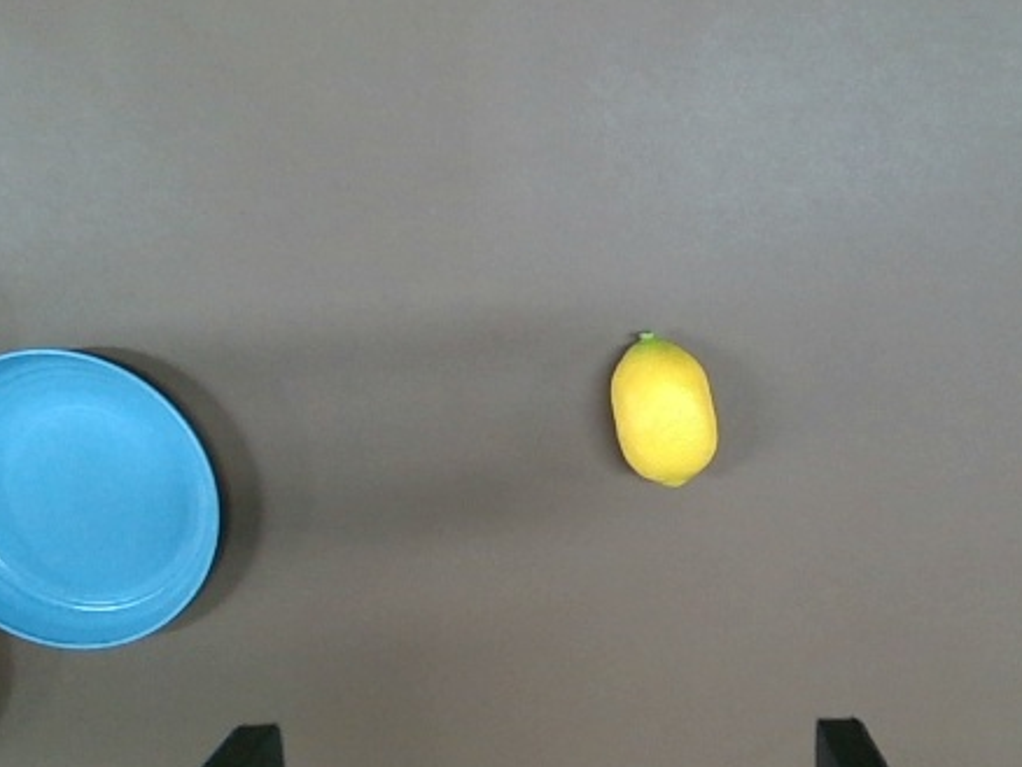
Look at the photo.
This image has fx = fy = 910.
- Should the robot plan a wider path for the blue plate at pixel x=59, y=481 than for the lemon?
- yes
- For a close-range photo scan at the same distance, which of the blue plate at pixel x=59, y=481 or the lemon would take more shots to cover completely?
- the blue plate
